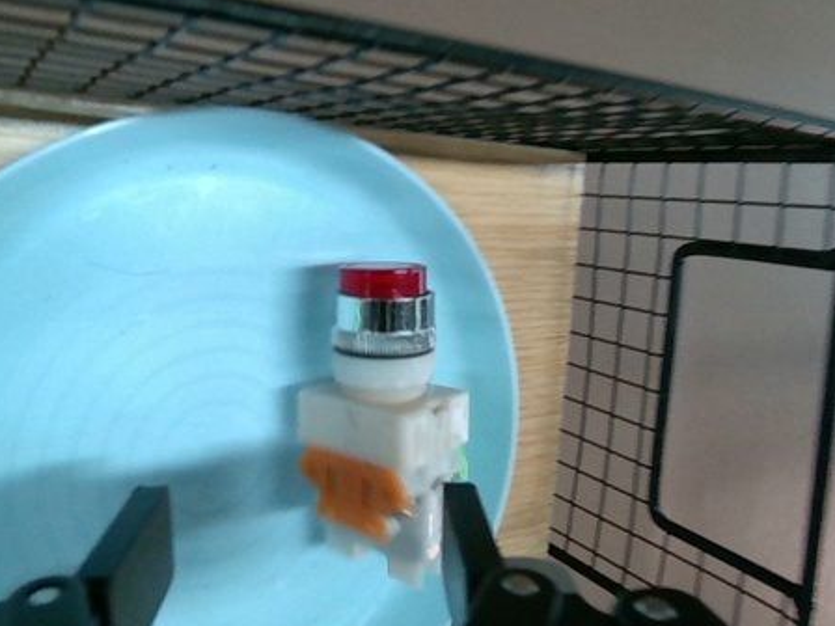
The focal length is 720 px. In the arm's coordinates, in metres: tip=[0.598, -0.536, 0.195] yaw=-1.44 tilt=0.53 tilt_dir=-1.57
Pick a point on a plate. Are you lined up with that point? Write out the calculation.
Plate: at (105, 323)
Spot straight below the gripper: (234, 447)
Offset right in the picture: about -0.033 m
Offset up in the picture: about 0.042 m
Picture right, in the arm's axes = (cos(yaw), sin(yaw)) = (cos(-1.44), sin(-1.44)) = (0.130, -0.991)
Picture up, in the arm's axes = (-sin(yaw), cos(yaw)) = (0.991, 0.130)
Move = offset right * picture right + offset up * picture up = -0.033 * (0.130, -0.991) + 0.042 * (0.991, 0.130) = (0.037, 0.038) m
Goal = tip + move = (0.598, -0.536) + (0.037, 0.038) = (0.635, -0.498) m
Distance to move = sqrt(0.037^2 + 0.038^2) = 0.053 m
Lined up (within 0.02 m)? 0.053 >= 0.02, so no
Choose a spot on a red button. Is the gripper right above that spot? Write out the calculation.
Red button: at (360, 280)
Spot straight below the gripper: (234, 447)
Offset right in the picture: about 0.033 m
Offset up in the picture: about 0.046 m
Picture right, in the arm's axes = (cos(yaw), sin(yaw)) = (cos(-1.44), sin(-1.44)) = (0.130, -0.991)
Picture up, in the arm's axes = (-sin(yaw), cos(yaw)) = (0.991, 0.130)
Move = offset right * picture right + offset up * picture up = 0.033 * (0.130, -0.991) + 0.046 * (0.991, 0.130) = (0.050, -0.027) m
Goal = tip + move = (0.598, -0.536) + (0.050, -0.027) = (0.648, -0.563) m
Distance to move = sqrt(0.050^2 + (-0.027)^2) = 0.057 m
Lined up (within 0.02 m)? 0.057 >= 0.02, so no
